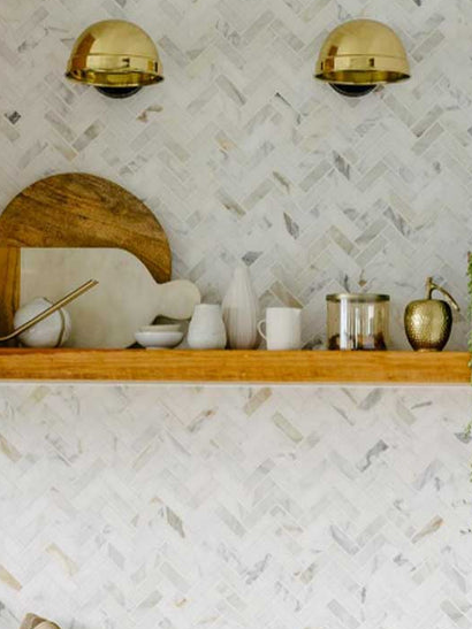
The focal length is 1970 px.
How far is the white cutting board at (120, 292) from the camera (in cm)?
391.9
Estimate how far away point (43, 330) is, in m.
3.711
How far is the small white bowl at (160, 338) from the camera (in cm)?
370.8
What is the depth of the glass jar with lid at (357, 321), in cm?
369.8
